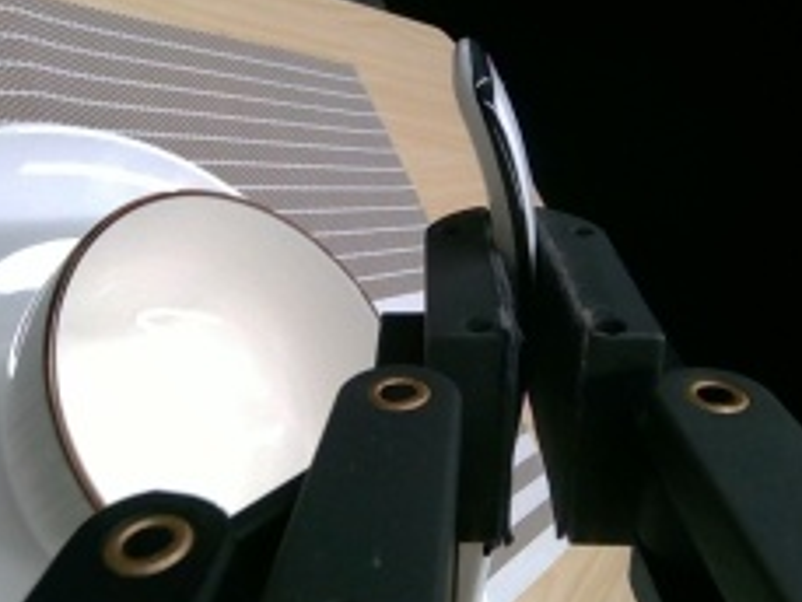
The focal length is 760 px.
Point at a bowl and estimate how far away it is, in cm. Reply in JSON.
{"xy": [190, 341], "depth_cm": 23.6}
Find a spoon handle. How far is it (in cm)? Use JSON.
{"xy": [495, 152], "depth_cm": 9.5}
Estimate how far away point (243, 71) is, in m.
0.383
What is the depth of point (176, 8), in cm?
37.0
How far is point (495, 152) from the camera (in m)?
0.095
